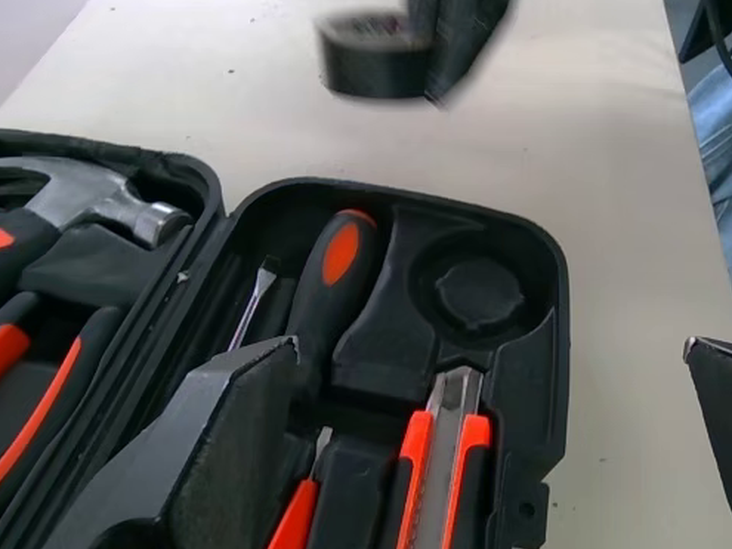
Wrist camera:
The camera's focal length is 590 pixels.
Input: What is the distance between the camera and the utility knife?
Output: Seen from the camera, the utility knife lies at a depth of 17.4 cm.
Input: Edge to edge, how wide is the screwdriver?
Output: To fit around the screwdriver, the fingers should spread 2.4 cm.
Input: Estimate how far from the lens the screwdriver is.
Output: In this image, the depth of the screwdriver is roughly 21.7 cm.
